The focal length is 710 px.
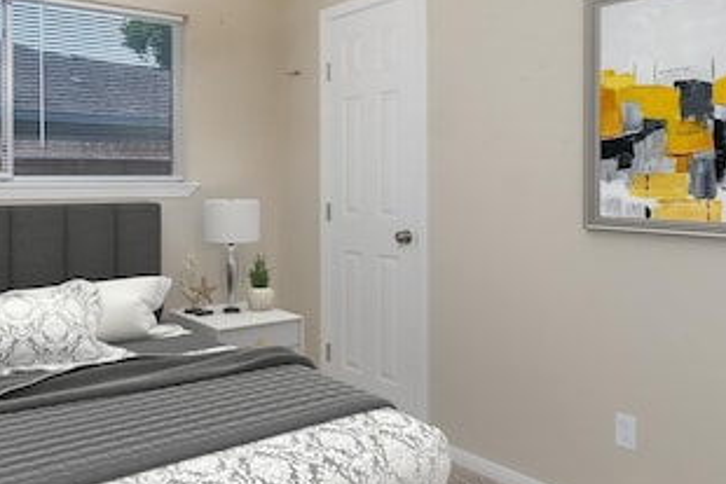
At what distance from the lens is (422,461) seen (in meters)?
2.04

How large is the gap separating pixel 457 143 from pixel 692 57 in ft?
3.53

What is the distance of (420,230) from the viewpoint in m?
3.54

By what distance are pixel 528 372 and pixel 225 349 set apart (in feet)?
4.28

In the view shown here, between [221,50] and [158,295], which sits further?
[221,50]

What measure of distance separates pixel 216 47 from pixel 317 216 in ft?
3.77

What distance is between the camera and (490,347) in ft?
10.7

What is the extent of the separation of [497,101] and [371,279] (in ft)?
3.92

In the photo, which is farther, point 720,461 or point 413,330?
point 413,330

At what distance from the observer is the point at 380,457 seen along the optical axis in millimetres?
1948

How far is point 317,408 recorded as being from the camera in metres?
2.09

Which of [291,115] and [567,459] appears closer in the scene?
[567,459]

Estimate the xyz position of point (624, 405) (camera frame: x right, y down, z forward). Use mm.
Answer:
(959, 608, 2830)

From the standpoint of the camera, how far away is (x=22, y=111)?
3371 mm

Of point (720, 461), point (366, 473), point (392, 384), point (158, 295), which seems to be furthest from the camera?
point (392, 384)

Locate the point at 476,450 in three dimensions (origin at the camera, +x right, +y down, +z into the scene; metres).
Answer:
(0.50, 0.95, 3.37)

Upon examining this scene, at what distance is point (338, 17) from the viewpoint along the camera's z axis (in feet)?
12.9

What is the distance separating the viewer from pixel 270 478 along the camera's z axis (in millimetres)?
1731

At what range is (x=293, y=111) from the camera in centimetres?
427

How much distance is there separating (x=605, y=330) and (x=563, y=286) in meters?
0.23

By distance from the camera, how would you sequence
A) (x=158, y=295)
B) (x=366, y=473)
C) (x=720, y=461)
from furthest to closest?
1. (x=158, y=295)
2. (x=720, y=461)
3. (x=366, y=473)

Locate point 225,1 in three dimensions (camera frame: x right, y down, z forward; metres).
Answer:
(-0.81, -1.42, 4.02)

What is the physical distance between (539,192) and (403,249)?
83 centimetres
